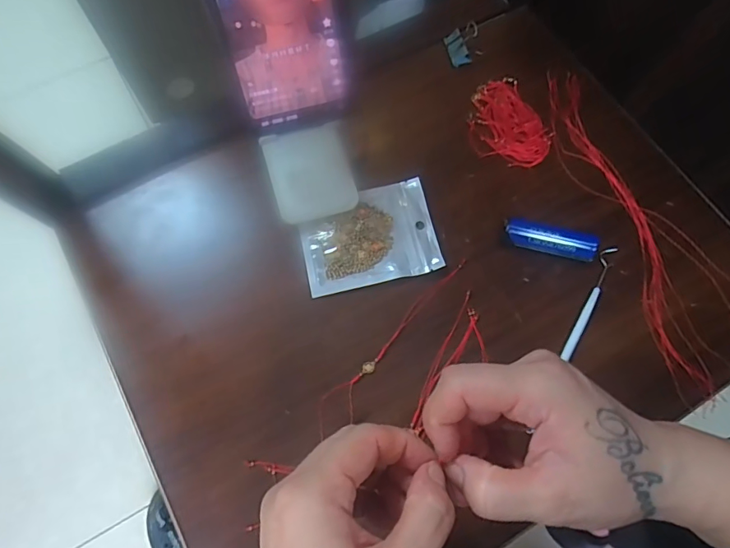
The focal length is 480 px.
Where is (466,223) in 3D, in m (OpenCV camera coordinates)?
(0.084, -0.042, 0.394)

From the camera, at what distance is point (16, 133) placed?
49.8 centimetres

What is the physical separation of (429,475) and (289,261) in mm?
208

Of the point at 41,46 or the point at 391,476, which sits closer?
the point at 391,476

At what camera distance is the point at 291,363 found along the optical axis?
0.35 m

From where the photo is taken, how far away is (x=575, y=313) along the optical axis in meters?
0.37

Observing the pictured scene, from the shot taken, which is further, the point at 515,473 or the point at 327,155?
the point at 327,155

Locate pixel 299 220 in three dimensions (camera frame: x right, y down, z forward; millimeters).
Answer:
(-53, -43, 390)

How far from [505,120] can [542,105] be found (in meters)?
0.04

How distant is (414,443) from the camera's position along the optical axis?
9.29 inches

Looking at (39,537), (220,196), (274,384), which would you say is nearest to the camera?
(274,384)

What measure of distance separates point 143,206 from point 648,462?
0.39 metres

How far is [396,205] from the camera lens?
39.8cm

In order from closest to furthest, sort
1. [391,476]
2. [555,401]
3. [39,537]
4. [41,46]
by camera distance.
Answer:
[555,401] < [391,476] < [41,46] < [39,537]

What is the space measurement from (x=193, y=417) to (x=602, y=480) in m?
0.26

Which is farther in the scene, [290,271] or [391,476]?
[290,271]

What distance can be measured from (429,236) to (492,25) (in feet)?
0.77

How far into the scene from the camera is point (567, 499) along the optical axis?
0.21m

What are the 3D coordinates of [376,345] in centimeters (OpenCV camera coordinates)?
(0.9, 5.4, 36.0)

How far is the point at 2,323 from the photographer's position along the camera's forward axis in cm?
77.8

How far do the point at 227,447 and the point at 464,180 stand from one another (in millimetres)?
280

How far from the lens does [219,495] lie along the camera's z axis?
1.053 ft

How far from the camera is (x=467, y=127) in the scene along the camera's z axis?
1.405ft
